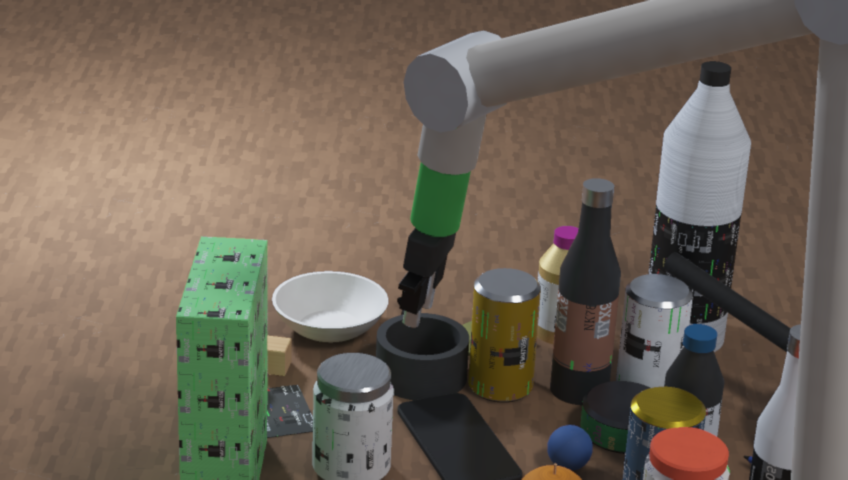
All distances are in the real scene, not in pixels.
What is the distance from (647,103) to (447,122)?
119.3 centimetres

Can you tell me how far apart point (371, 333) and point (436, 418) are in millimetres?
187

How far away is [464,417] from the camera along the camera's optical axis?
1.769 meters

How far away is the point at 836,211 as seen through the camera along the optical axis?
1.194 metres

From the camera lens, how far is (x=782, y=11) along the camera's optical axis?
3.829 feet

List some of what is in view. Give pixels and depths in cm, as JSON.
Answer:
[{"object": "ball", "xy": [570, 447], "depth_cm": 168.5}, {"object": "bottle", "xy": [703, 189], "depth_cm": 181.8}]

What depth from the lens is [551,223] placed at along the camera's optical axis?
85.52 inches

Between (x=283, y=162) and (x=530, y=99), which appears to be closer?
(x=283, y=162)

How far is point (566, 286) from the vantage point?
5.790 feet

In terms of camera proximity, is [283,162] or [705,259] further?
[283,162]

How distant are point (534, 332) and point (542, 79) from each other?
0.523m

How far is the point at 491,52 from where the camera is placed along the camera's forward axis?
1337 mm

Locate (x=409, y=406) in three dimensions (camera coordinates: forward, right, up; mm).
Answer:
(1783, -14, -164)

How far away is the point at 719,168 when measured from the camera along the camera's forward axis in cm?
180.7

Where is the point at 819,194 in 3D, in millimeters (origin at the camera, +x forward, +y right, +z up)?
(1199, 263, 30)

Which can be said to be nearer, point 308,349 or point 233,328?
point 233,328

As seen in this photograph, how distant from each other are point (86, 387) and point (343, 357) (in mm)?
298

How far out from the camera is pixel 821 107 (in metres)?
1.178
